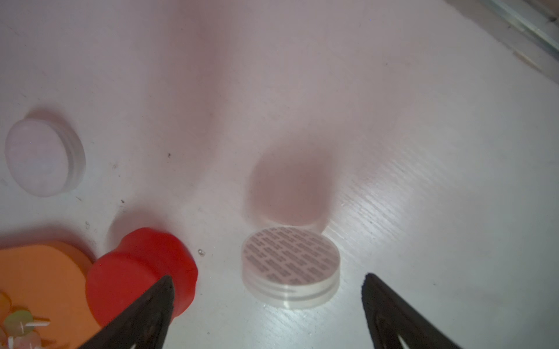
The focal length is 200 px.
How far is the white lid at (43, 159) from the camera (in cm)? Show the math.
Physical span: about 5.5 cm
Opposite edges: (40, 196), (48, 121)
Apparent span = sqrt((48 - 40)^2 + (196 - 121)^2) = 75 px
Depth = focal length * physical span / apparent span = 200 * 5.5 / 75 = 14.7 cm
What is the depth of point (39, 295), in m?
0.18
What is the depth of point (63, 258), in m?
0.16
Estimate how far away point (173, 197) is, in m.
0.15
